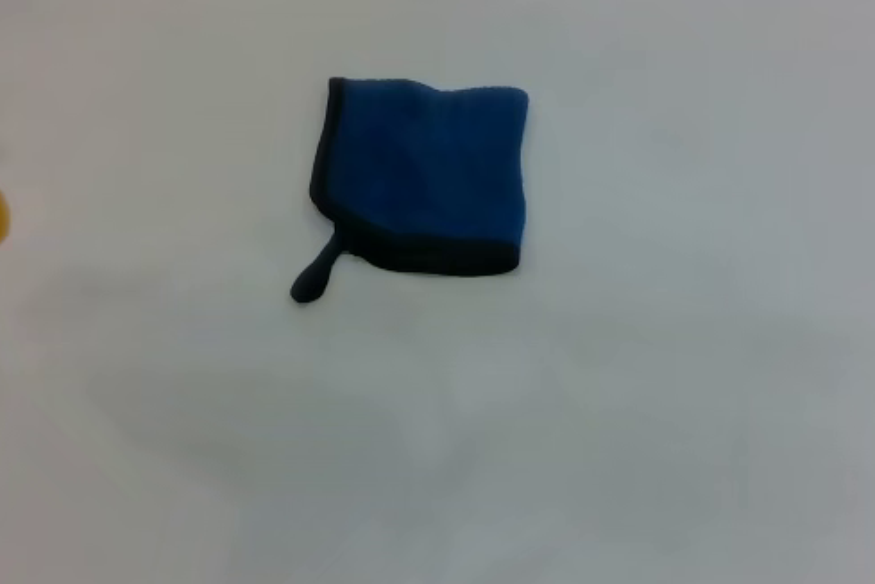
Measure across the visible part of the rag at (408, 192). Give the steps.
True size ≈ 11.4 cm
Edges: (309, 190), (524, 196)
Apparent size = √((524 - 309)² + (196 - 190)²) = 215 px
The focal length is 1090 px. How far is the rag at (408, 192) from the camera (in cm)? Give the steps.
Depth = focal length × true size / apparent size = 1090 × 11.4 / 215 = 57.8 cm
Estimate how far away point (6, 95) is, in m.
0.620
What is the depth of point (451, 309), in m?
0.552
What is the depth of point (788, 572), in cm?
48.4
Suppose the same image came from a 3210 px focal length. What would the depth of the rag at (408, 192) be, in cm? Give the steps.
Depth = focal length × true size / apparent size = 3210 × 11.4 / 215 = 170.2 cm
